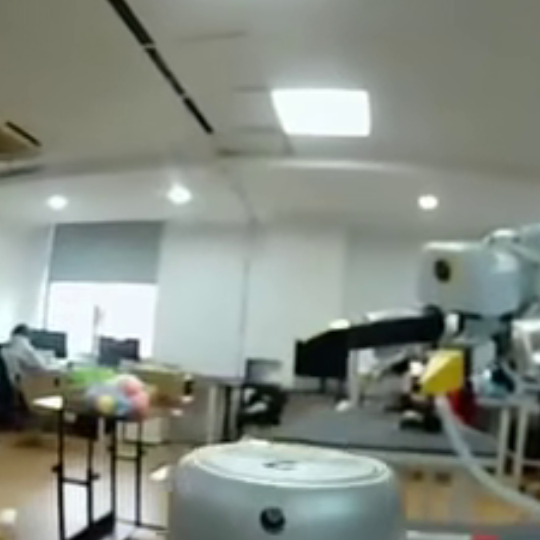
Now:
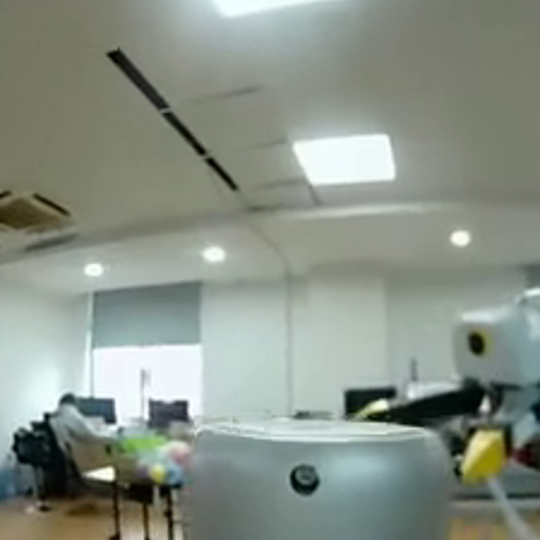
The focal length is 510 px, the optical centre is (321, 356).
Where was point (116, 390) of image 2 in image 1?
[69, 324]
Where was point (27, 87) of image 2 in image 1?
[13, 12]
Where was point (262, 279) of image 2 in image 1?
[225, 224]
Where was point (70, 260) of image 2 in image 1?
[35, 191]
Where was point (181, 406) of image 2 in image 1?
[132, 345]
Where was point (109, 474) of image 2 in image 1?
[56, 401]
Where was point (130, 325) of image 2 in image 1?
[89, 260]
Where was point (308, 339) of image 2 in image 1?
[264, 288]
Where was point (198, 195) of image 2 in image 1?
[170, 134]
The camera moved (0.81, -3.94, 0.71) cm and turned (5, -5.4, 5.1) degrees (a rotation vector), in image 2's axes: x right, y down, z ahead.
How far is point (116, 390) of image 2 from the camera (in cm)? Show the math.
Same point in image 1: (69, 324)
Lens distortion: too large to triangulate
Estimated depth ≈ 518.2 cm
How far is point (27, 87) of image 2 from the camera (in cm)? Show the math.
Same point in image 1: (13, 12)
Lens distortion: too large to triangulate
Estimated depth ≈ 207.2 cm
